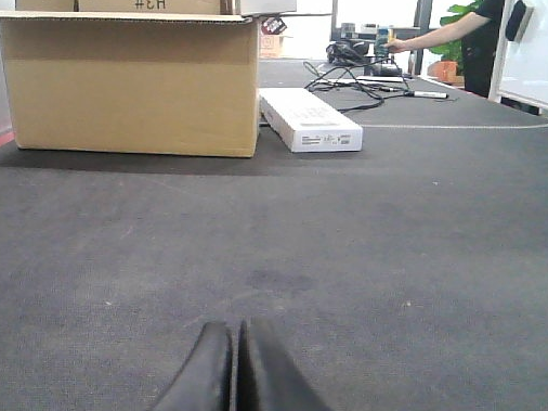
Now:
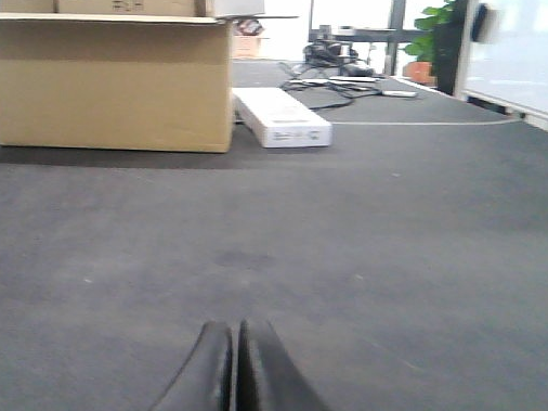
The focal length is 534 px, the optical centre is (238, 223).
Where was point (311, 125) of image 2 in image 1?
[341, 128]
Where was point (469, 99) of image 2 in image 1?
[503, 100]
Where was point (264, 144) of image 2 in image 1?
[292, 149]
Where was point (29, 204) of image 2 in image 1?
[47, 213]
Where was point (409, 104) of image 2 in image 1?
[441, 106]
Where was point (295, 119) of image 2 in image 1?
[324, 122]
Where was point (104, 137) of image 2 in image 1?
[125, 140]
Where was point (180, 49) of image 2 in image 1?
[206, 49]
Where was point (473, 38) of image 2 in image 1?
[508, 36]
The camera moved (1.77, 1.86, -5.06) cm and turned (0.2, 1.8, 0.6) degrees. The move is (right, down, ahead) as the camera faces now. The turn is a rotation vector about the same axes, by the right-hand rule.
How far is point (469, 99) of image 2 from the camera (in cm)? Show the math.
Same point in image 1: (503, 100)
Lens distortion: small
Corrected for the turn = (503, 100) rotated by (-0.2, -1.8, -0.6) degrees = (481, 101)
Shift in x = 481 − 469 = 12 px
Pixels from centre = 481 − 238 = 243 px
Depth = (focal length × move right − pixels from centre × move ahead) ÷ shift = (534 × 1.77 − 243 × (-5.06)) ÷ 12 = (945.18 − (-1229.58)) ÷ 12 = 2174.76 ÷ 12 = 181.2 cm
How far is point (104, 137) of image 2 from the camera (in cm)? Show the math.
Same point in image 1: (125, 140)
Lens distortion: small
Corrected for the turn = (125, 140) rotated by (-0.2, -1.8, -0.6) degrees = (107, 143)
Shift in y = 143 − 137 = 6 px, too small to triangulate
Estimated depth ≈ 105.0 cm
